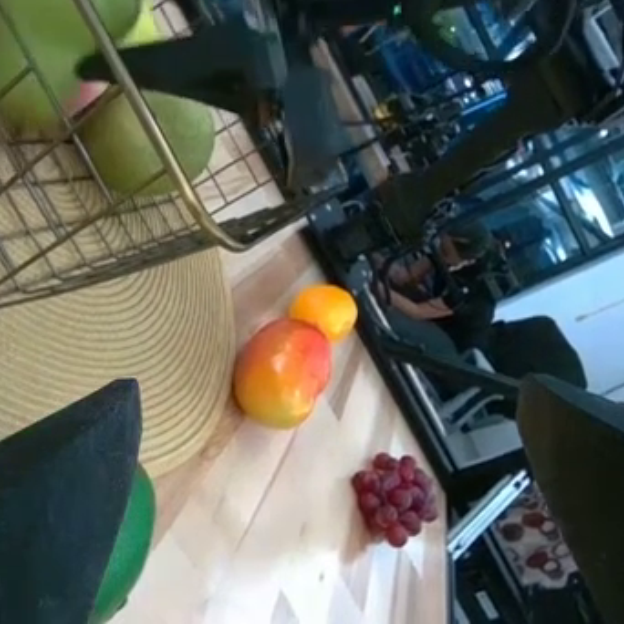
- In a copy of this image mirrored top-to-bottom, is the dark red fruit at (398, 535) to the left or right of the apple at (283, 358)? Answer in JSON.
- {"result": "right"}
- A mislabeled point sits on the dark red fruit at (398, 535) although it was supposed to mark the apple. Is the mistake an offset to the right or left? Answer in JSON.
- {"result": "right"}
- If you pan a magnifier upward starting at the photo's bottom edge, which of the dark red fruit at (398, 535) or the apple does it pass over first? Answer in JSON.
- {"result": "the dark red fruit"}
